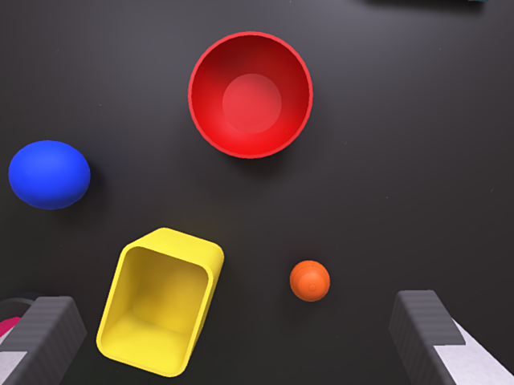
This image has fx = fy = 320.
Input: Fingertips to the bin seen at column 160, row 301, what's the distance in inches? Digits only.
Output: 11.5
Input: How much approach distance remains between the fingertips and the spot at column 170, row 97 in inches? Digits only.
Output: 11.1
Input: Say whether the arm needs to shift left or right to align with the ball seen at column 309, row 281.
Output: right
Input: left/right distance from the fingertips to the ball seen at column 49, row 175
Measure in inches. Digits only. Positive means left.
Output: 7.0
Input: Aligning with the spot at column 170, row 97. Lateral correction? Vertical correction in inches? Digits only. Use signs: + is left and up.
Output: 3.4, 0.0
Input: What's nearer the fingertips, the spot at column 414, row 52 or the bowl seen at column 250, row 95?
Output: bowl seen at column 250, row 95
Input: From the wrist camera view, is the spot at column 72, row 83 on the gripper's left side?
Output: yes
